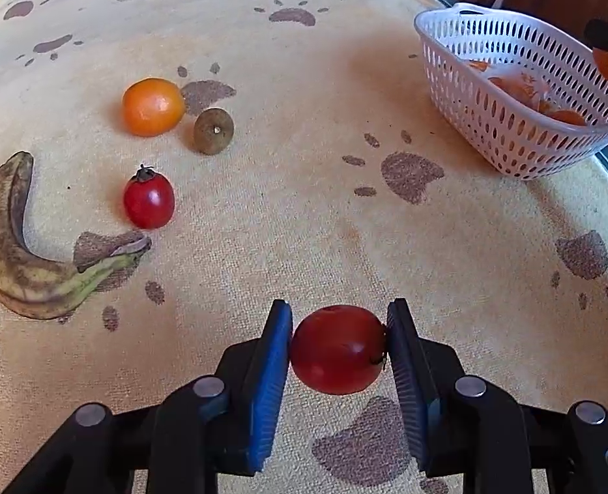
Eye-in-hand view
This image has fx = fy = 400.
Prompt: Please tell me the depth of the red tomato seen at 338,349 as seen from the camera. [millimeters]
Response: around 109 mm

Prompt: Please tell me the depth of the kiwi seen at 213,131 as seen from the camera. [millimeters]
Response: around 228 mm

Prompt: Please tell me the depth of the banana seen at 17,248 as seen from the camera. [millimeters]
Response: around 168 mm

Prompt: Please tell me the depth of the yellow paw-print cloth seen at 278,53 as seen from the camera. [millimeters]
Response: around 311 mm

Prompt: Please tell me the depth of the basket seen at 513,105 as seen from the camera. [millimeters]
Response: around 190 mm

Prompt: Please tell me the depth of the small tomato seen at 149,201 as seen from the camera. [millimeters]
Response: around 193 mm

